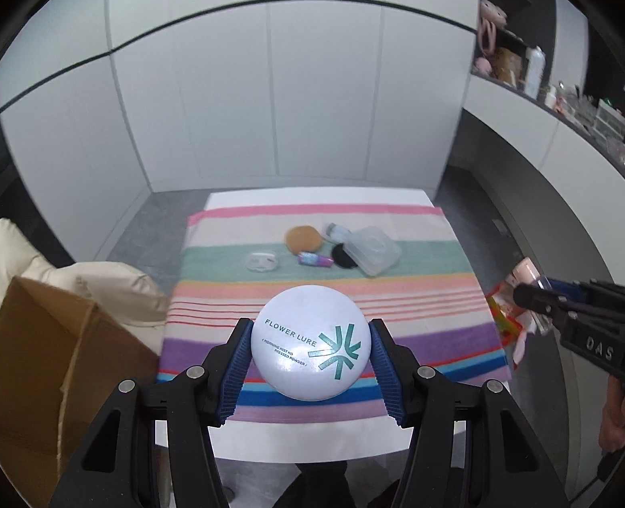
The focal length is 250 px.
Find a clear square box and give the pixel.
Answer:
(374, 249)

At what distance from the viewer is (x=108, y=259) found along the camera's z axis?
99.2cm

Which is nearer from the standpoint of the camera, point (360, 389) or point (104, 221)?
point (360, 389)

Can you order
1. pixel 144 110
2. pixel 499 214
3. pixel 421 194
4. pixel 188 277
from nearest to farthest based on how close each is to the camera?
pixel 188 277 → pixel 421 194 → pixel 144 110 → pixel 499 214

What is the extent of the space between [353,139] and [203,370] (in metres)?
1.215

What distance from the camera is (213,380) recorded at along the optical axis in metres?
0.070

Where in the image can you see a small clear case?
(263, 261)

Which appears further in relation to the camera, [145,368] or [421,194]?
[421,194]

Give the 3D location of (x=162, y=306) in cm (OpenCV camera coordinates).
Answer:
(-26.4, 9.1, 37.0)

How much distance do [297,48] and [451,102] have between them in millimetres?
729

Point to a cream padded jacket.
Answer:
[90,283]

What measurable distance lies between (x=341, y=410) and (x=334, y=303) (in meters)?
0.230

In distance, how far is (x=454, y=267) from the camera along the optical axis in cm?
40.7

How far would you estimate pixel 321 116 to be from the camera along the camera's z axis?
3.381ft

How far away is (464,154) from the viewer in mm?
1576

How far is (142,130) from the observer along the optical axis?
3.377 feet

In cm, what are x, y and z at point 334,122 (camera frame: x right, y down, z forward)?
(10.5, -62.0, 104.7)

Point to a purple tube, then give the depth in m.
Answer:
(314, 260), 0.404 m

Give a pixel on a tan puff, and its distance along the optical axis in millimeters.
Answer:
[303, 238], 439 millimeters

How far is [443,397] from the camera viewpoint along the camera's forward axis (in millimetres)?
60

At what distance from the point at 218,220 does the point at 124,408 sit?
0.477 m

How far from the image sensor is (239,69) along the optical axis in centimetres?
84.2

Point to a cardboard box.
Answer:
(50, 372)
